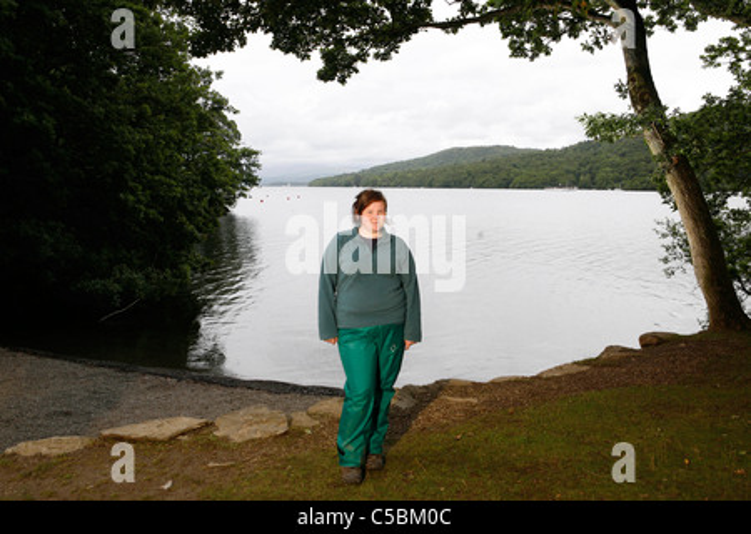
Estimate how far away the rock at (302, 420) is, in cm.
625.2
